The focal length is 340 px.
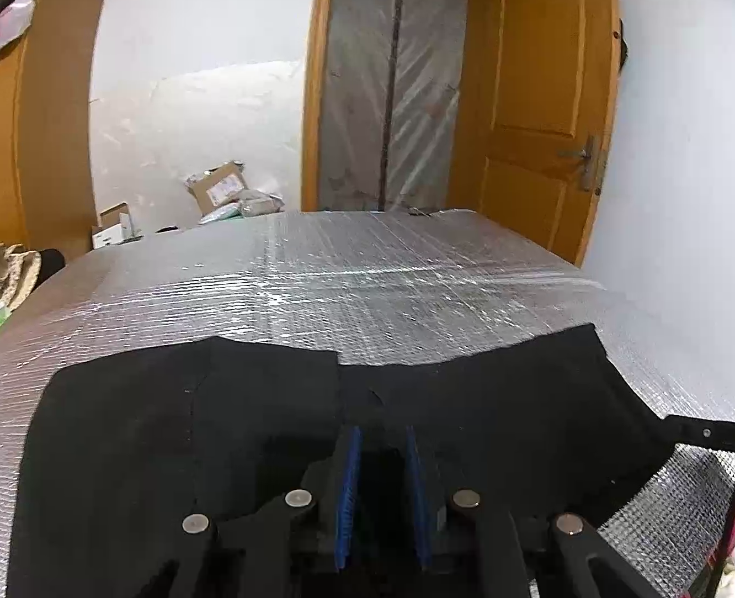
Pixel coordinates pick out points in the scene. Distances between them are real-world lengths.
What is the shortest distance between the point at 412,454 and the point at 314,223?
53.1 centimetres

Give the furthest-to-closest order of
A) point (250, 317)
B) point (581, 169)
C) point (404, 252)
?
point (581, 169)
point (404, 252)
point (250, 317)

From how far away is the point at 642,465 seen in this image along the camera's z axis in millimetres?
150

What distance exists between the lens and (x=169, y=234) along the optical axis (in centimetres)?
55.4

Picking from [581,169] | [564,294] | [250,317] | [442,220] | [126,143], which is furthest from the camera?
[126,143]

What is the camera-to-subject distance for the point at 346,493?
0.231 ft

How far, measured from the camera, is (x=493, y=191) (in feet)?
4.53

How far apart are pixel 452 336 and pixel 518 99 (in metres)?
1.30

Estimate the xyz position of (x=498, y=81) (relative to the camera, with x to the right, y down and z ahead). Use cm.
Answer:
(56.0, -99.9, 121.3)

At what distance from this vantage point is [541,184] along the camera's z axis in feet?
3.51

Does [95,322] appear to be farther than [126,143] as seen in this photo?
No

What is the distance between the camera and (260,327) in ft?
0.94

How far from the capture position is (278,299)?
335 millimetres

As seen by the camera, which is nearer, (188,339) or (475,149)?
(188,339)

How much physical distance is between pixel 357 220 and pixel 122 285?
0.41m

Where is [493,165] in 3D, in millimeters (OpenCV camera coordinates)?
(547, -613, 1362)

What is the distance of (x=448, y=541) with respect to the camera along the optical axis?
0.06 m

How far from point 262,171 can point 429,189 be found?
93.6 cm

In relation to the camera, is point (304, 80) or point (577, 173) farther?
point (304, 80)

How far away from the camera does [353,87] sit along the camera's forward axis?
1.46 meters

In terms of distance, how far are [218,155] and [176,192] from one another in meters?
0.23

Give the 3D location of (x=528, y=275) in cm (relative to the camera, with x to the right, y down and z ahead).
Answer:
(22.2, -3.8, 43.4)

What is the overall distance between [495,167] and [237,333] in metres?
1.40
